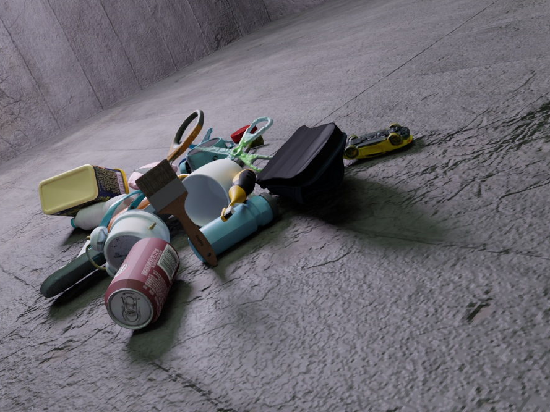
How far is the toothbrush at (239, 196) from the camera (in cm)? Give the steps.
Edge pixels: (245, 168), (224, 221)
Actual span across the line of sight ≈ 7.2 cm
Span in pixels = √((245 − 224)² + (221 − 168)²) = 57 px
Focal length ≈ 570 px
Distance = focal length × actual span / span in pixels = 570 × 7.2 / 57 = 72.0 cm
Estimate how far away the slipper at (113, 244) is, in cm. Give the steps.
Edge pixels: (41, 293), (163, 217)
Actual span across the line of sight ≈ 21.3 cm
Span in pixels = √((163 − 41)² + (293 − 217)²) = 144 px
Distance = focal length × actual span / span in pixels = 570 × 21.3 / 144 = 84.3 cm
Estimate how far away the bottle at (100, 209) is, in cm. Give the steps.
Edge pixels: (72, 226), (127, 195)
Actual span across the line of sight ≈ 11.4 cm
Span in pixels = √((127 − 72)² + (226 − 195)²) = 63 px
Distance = focal length × actual span / span in pixels = 570 × 11.4 / 63 = 103.1 cm
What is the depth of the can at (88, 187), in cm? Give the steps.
Edge pixels: (41, 207), (125, 175)
Actual span across the line of sight ≈ 17.3 cm
Span in pixels = √((125 − 41)² + (207 − 175)²) = 90 px
Distance = focal length × actual span / span in pixels = 570 × 17.3 / 90 = 109.6 cm
